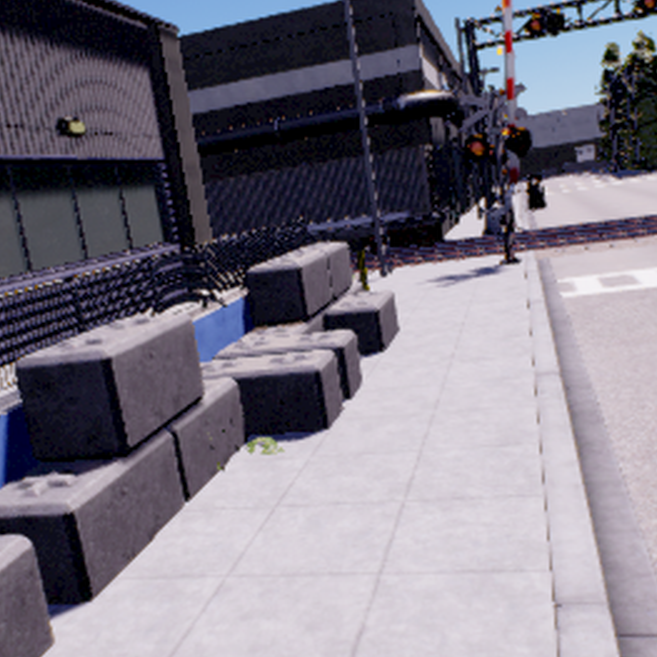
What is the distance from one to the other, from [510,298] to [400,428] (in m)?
8.96

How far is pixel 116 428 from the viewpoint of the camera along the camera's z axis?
7.01 meters

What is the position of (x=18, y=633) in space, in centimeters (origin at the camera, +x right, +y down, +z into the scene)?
(-211, 207, 533)

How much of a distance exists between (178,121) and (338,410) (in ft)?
24.6

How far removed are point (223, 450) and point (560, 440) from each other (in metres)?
3.72

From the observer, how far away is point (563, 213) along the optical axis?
45668mm

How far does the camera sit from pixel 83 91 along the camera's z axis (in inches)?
483

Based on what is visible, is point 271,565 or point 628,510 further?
point 628,510

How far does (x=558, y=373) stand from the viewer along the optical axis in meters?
10.9

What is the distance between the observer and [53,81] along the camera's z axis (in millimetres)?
11476

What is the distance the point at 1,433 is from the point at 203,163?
32315mm

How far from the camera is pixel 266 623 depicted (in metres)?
5.57

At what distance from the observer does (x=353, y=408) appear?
35.3 ft

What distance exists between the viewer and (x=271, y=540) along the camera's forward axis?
22.7 ft

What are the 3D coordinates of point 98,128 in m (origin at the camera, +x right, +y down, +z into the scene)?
(-3.67, -3.17, 12.60)

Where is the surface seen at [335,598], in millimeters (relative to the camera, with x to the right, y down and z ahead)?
(44, 1959, 5785)

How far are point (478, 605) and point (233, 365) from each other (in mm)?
5729

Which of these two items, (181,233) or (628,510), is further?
(181,233)

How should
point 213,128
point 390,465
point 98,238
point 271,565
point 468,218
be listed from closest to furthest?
point 271,565
point 390,465
point 98,238
point 213,128
point 468,218

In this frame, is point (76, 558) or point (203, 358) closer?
point (76, 558)

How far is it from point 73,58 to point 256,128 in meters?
23.9

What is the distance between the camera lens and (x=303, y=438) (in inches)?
384

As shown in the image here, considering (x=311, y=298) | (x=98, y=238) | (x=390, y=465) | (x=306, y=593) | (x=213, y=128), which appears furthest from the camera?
(x=213, y=128)
